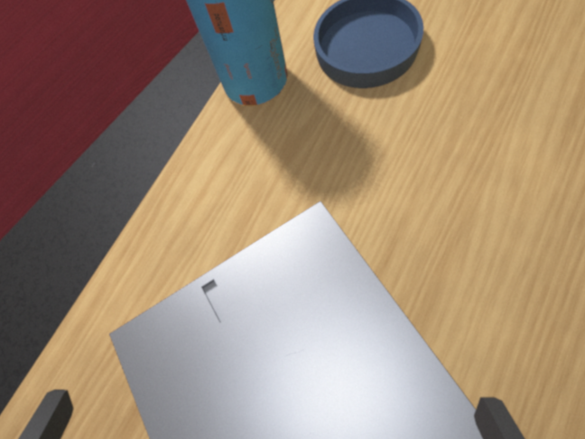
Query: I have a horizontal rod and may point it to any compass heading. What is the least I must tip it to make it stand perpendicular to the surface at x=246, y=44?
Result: 0°
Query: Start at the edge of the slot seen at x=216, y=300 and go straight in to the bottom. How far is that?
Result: 4 millimetres
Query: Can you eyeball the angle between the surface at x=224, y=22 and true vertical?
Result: 0°
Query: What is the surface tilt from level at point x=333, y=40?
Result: 0°
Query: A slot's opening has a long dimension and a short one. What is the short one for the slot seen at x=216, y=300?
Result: 9 millimetres
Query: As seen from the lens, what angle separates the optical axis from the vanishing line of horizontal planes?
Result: 67°
